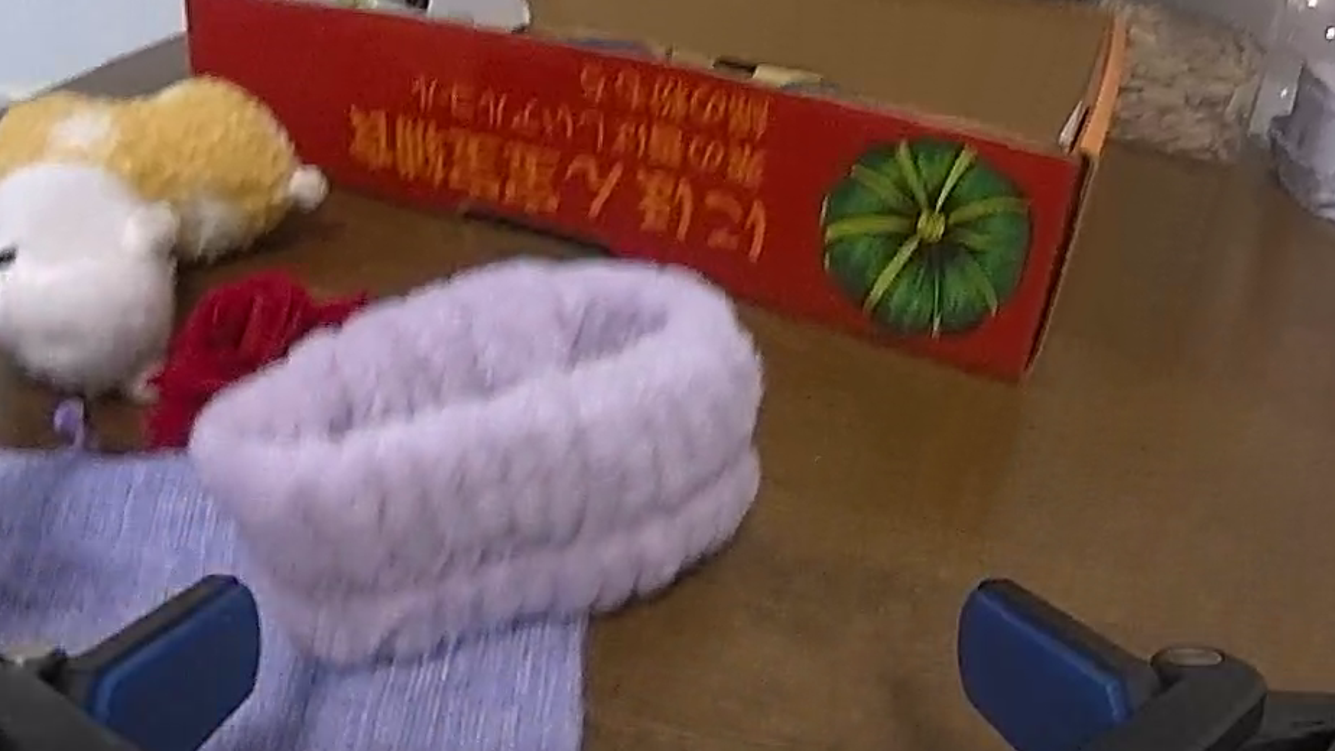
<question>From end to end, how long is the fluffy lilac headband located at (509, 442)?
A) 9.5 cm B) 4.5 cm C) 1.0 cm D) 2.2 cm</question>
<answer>A)</answer>
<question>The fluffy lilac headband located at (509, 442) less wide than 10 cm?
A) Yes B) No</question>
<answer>A)</answer>
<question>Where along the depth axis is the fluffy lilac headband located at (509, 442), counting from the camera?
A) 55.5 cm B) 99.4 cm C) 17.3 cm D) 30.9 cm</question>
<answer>C)</answer>
